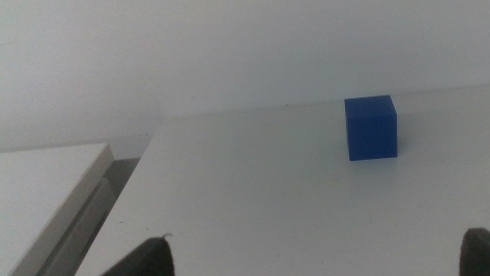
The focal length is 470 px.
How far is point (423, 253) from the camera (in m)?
0.38
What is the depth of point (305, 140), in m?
0.57
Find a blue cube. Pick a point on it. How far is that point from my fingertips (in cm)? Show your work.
Where the fingertips would meet: pixel (321, 262), depth ≈ 11.9 cm
Blue cube: pixel (369, 111), depth ≈ 49.2 cm
Forward = object depth − fingertip depth = 49.2 − 11.9 = 37.3 cm
Right of the fingertips ≈ 6.2 cm
Down from the fingertips ≈ -6.9 cm
Distance = √(forward² + right² + down²) = √(37.3² + 6.2² + (-6.9)²) = 38.4 cm
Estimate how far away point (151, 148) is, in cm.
59.9
